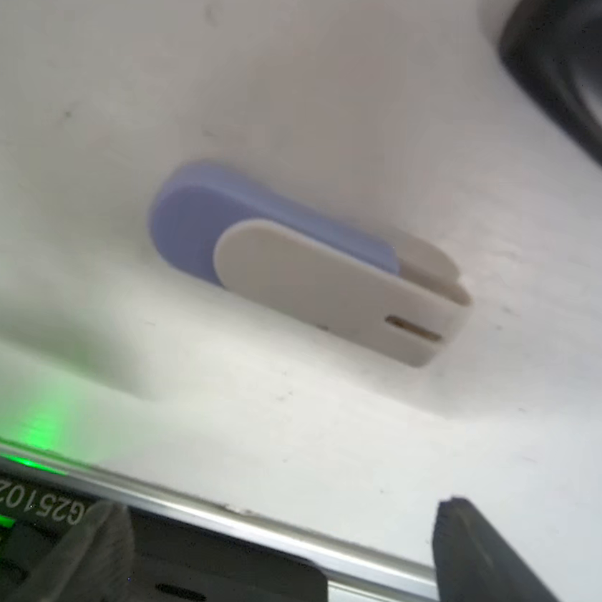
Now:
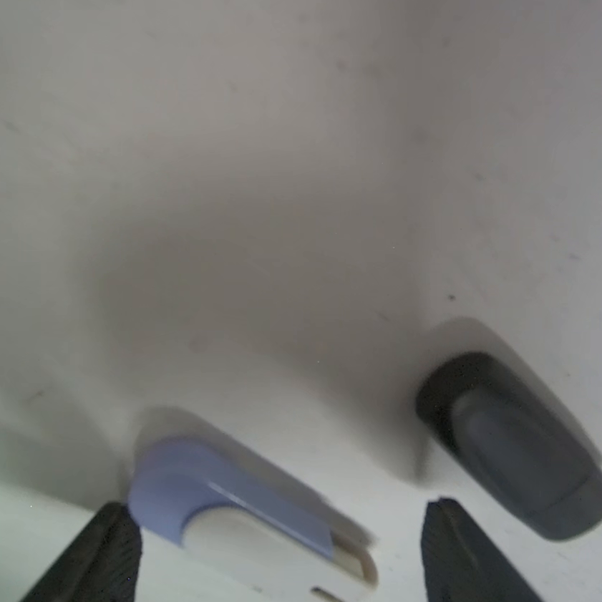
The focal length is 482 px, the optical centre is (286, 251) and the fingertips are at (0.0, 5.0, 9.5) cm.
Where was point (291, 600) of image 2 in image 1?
[368, 340]
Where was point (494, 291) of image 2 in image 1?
out of view
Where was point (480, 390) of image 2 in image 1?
[587, 6]
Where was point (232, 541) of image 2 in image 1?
[273, 264]
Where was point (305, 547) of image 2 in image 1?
[364, 263]
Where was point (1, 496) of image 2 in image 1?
[62, 255]
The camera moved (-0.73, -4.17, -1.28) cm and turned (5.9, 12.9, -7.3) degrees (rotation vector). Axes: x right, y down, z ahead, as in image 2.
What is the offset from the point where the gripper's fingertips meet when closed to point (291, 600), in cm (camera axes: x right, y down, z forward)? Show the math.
In image 1: (368, 340)
Lens distortion: small
Without the rotation = (368, 340) rotated by (-5.9, -12.9, 7.3) degrees = (244, 394)
Parallax in y = 394 - 600 = -206 px
Pixels from centre = 394 - 251 = 143 px
Depth = (focal length * move down - pixels from centre * move ahead) / parallax = (482 * (-4.17) - 143 * (-1.28)) / (-206) = (-2009.94 - (-183.04)) / (-206) = -1826.9 / (-206) = 8.9 cm
Right of the camera ≈ 0.1 cm
Down from the camera ≈ 6.0 cm
From the fingertips = (right, down, depth) - fingertips = (0.1, 6.0, 8.9) - (0.0, 5.0, 9.5) = (0.1, 1.0, -0.6) cm
Would the fingertips close on that exact spot? yes
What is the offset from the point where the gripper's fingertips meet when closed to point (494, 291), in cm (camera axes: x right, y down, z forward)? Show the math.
In image 1: out of view, so can't triangulate
Depth ≈ 8.2 cm
Right of the camera = (x - centre x) * depth / focal length = (494 - 286) * 8.2 / 482 = 3.5 cm
Down from the camera = (y - centre y) * depth / focal length = (291 - 251) * 8.2 / 482 = 0.7 cm
From the fingertips = (right, down, depth) - fingertips = (3.5, 0.7, 8.2) - (0.0, 5.0, 9.5) = (3.5, -4.3, -1.3) cm
Would the fingertips close on that exact spot? no
